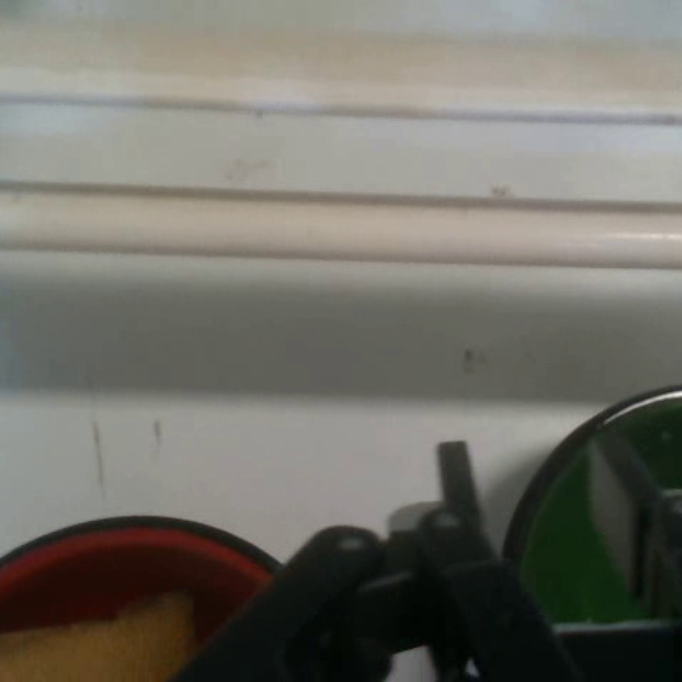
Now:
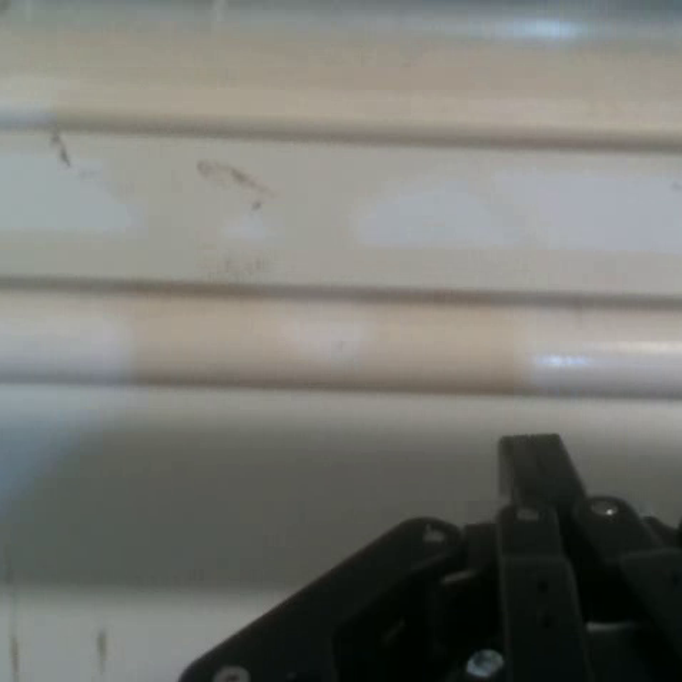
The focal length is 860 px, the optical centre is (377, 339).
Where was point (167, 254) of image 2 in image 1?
[190, 148]
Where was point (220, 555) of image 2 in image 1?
[236, 371]
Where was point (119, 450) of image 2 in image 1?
[161, 296]
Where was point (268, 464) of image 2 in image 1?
[270, 308]
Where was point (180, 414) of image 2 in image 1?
[204, 271]
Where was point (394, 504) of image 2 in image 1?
[361, 337]
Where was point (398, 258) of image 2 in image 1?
[368, 152]
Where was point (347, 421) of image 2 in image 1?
[327, 277]
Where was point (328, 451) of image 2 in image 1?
[314, 299]
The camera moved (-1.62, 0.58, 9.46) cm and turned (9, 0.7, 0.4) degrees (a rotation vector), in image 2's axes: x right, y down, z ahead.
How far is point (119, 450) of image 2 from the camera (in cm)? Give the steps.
Match in image 1: (161, 296)
Lens distortion: small
Without the rotation = (161, 296) rotated by (-9, -0.7, -0.4) degrees = (149, 433)
Parallax in x = 149 - 119 = 30 px
Pixels from centre = 149 - 377 = -228 px
Depth = (focal length * move right - pixels from centre * move ahead) / parallax = (860 * (-1.62) - (-228) * 9.46) / 30 = (-1393.2 - (-2156.88)) / 30 = 763.68 / 30 = 25.5 cm
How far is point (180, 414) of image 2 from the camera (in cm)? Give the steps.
Match in image 1: (204, 271)
Lens distortion: small
Without the rotation = (204, 271) rotated by (-9, -0.7, -0.4) degrees = (193, 408)
Parallax in x = 193 - 180 = 13 px
Pixels from centre = 193 - 377 = -184 px
Depth = (focal length * move right - pixels from centre * move ahead) / parallax = (860 * (-1.62) - (-184) * 9.46) / 13 = (-1393.2 - (-1740.64)) / 13 = 347.44 / 13 = 26.7 cm
